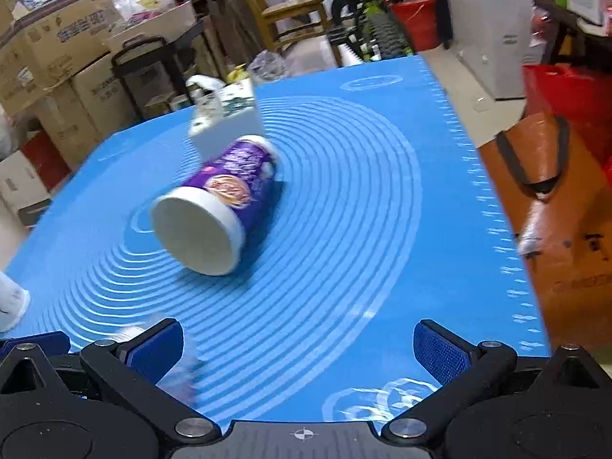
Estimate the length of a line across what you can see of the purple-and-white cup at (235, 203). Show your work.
True size ≈ 11.6 cm
Opposite edges: (170, 253), (274, 174)
Size in the image = sqrt((274 - 170)^2 + (253 - 174)^2) = 131 px
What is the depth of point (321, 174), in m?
0.36
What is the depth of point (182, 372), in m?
0.24
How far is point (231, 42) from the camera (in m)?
1.71
